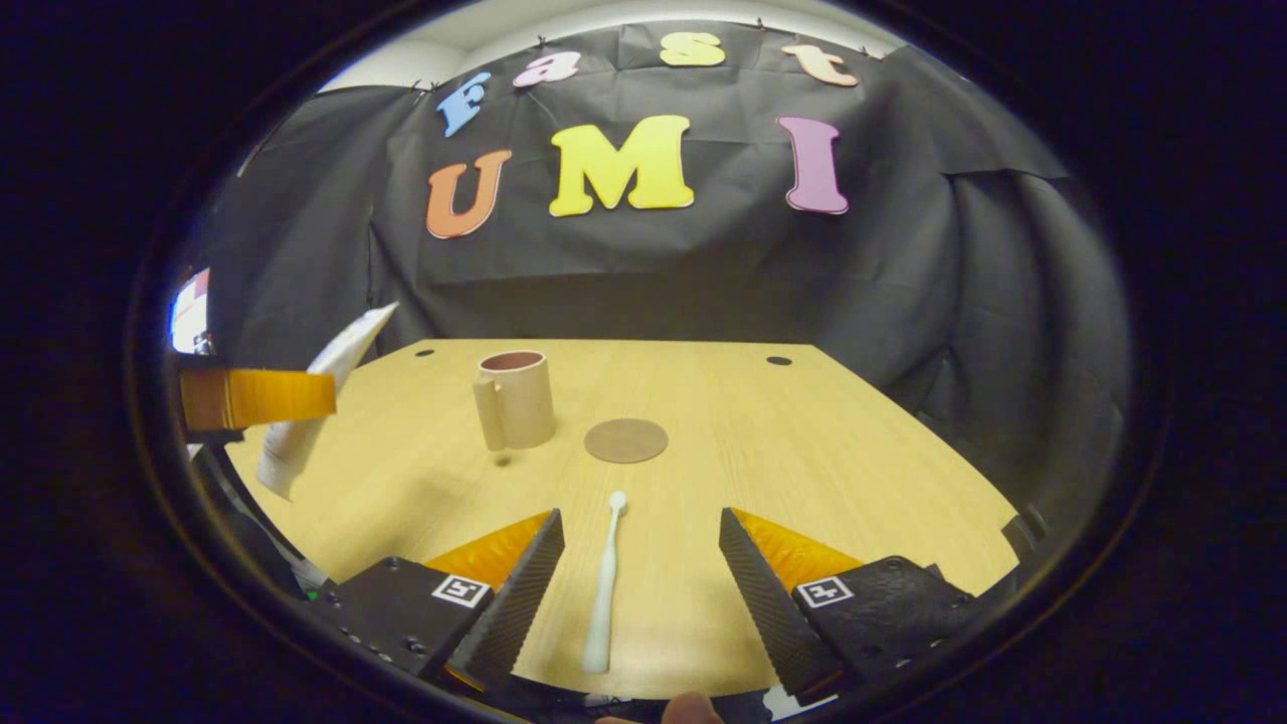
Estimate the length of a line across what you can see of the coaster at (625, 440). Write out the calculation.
Actual span ~ 9.1 cm
Edges: (584, 441), (668, 441)
Apparent span = 668 - 584 = 84 px
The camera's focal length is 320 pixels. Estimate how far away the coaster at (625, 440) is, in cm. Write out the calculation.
Depth = focal length * actual span / apparent span = 320 * 9.1 / 84 = 34.7 cm
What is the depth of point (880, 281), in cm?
58.3
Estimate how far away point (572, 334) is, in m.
0.806
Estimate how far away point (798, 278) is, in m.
0.651
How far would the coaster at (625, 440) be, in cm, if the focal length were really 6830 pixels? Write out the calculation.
Depth = focal length * actual span / apparent span = 6830 * 9.1 / 84 = 739.9 cm
